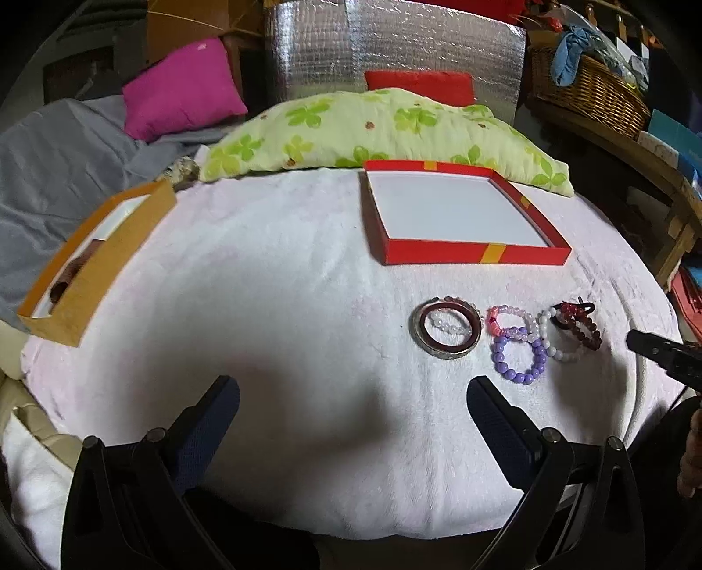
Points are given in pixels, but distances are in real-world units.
Checking: how far is point (447, 163) from point (303, 391)?

My estimate is 466 mm.

How far does point (493, 370) lie from the point of view of this shot?

200 mm, roughly.

So how far away from us is point (303, 391) in this picture?

It's 194 mm away.

At what distance from the camera does point (447, 163) appear?

439 mm, roughly.

Is point (523, 369) nearer than 400 mm to the camera or not? Write 1 for yes and 0 for no.

1

